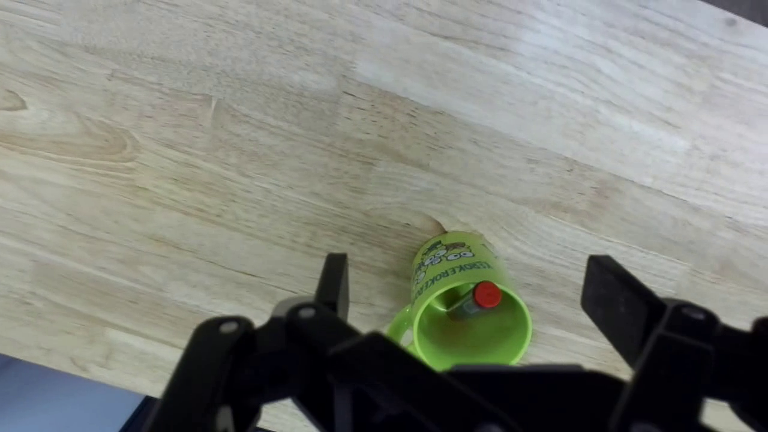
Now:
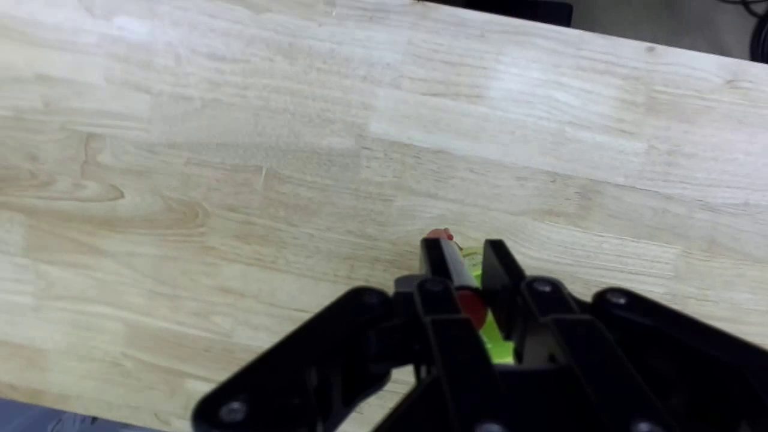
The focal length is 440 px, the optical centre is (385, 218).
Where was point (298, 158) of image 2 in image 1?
[260, 92]
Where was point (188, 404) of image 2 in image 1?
[111, 352]
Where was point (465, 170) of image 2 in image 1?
[468, 140]
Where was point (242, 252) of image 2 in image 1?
[180, 199]
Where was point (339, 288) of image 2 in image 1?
[297, 255]
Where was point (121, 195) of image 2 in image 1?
[22, 106]
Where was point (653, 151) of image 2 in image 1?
[695, 152]
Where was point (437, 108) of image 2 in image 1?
[447, 56]
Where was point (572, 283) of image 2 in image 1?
[564, 286]
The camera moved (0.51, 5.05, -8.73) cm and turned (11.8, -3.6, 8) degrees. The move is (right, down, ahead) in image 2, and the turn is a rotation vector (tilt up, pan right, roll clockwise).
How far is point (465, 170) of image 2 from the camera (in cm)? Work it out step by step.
Match in image 1: (468, 140)
Lens distortion: small
Without the rotation = (468, 140) rotated by (-11.8, 3.6, -8) degrees = (490, 218)
Parallax in y = 218 - 170 = 48 px
Pixels from centre = 218 - 218 = 0 px
Depth = (focal length × move down - pixels from centre × move ahead) / parallax = (440 × 5.05 - 0 × (-8.73)) / 48 = (2222 - 0) / 48 = 2222 / 48 = 46.3 cm
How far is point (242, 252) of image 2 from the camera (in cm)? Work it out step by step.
Match in image 1: (180, 199)
Lens distortion: small
Without the rotation = (180, 199) rotated by (-11.8, 3.6, -8) degrees = (215, 316)
Parallax in y = 316 - 252 = 64 px
Pixels from centre = 316 - 218 = 98 px
Depth = (focal length × move down - pixels from centre × move ahead) / parallax = (440 × 5.05 - 98 × (-8.73)) / 64 = (2222 - (-855.54)) / 64 = 3077.54 / 64 = 48.1 cm
